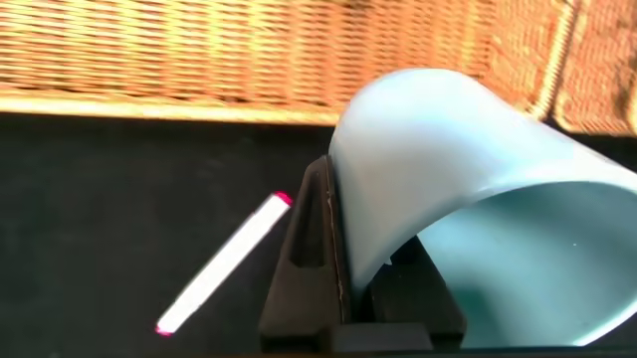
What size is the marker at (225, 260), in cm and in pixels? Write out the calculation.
True size: about 15.7 cm
Edges: (160, 333), (286, 193)
Size in the image = sqrt((286 - 160)^2 + (333 - 193)^2) = 188 px
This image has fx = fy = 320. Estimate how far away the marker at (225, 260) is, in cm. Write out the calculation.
Distance = focal length * true size / size in the image = 320 * 15.7 / 188 = 26.7 cm
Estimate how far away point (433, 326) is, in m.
0.065
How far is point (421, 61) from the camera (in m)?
0.266
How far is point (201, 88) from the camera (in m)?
0.231
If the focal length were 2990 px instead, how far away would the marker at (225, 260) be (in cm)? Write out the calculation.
Distance = focal length * true size / size in the image = 2990 * 15.7 / 188 = 249.7 cm
